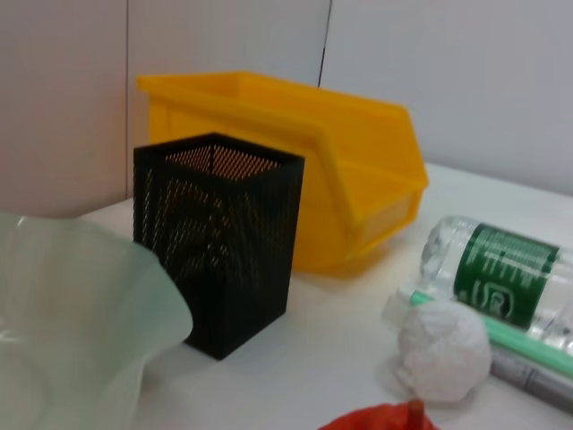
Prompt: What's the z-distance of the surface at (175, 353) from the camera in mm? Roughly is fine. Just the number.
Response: 312

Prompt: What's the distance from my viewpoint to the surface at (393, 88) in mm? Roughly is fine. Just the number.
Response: 791

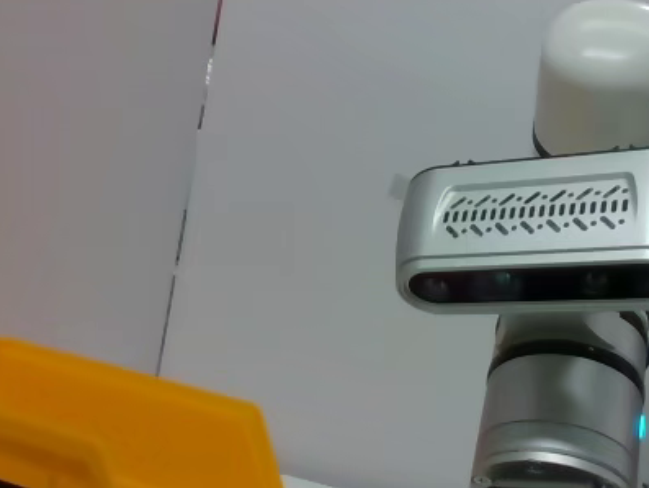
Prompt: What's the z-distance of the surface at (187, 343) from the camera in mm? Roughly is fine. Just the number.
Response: 916

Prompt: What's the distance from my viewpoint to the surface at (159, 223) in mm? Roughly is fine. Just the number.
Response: 878

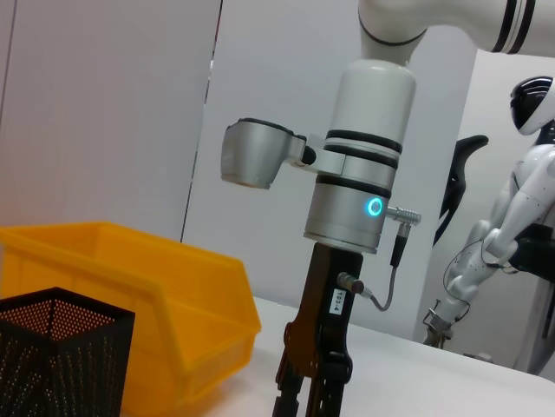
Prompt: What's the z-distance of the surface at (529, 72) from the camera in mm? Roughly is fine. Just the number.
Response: 2345

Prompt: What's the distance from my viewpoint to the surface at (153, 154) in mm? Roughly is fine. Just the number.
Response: 757

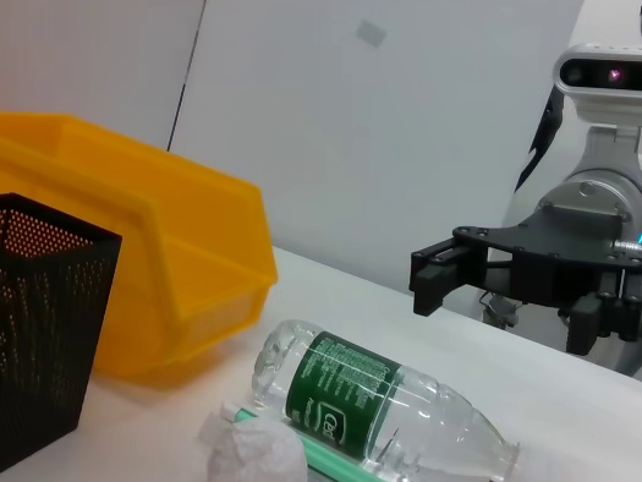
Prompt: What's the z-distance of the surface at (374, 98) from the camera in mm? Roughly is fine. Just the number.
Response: 830

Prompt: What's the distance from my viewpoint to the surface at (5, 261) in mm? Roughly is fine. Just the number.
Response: 307

